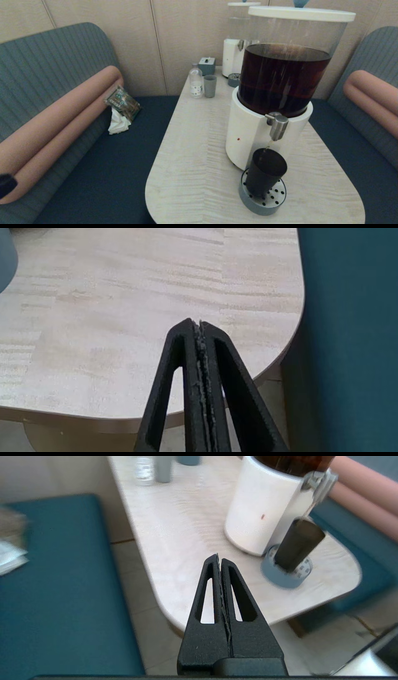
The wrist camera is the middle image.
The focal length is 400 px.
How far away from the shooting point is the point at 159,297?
1.043 feet

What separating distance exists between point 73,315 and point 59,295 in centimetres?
2.5

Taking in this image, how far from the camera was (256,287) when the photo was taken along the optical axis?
13.26 inches

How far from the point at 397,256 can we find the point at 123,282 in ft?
2.38

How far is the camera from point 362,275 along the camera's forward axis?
0.82m

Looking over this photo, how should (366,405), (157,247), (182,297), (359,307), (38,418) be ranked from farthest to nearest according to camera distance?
(359,307), (366,405), (157,247), (182,297), (38,418)

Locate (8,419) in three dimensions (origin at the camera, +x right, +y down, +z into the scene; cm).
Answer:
(-12.5, 5.2, 24.9)

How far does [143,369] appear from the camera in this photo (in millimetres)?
268

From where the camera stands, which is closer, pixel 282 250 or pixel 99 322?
pixel 99 322

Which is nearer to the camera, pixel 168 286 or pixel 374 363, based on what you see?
pixel 168 286

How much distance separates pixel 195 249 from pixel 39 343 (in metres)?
0.16

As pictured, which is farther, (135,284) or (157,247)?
(157,247)

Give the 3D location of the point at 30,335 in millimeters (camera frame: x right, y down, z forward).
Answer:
(-123, -3, 280)

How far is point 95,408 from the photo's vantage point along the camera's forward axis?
245mm

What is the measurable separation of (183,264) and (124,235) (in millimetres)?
66

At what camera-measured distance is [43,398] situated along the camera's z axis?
0.25m

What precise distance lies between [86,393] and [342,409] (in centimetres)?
49.5

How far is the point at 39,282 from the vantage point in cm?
31.8

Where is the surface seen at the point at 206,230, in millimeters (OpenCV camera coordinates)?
(6, -103, 381)

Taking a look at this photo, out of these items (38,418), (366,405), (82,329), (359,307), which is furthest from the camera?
(359,307)

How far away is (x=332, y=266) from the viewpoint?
0.84 m

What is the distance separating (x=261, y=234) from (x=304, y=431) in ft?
1.47

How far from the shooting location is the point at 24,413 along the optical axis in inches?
9.57
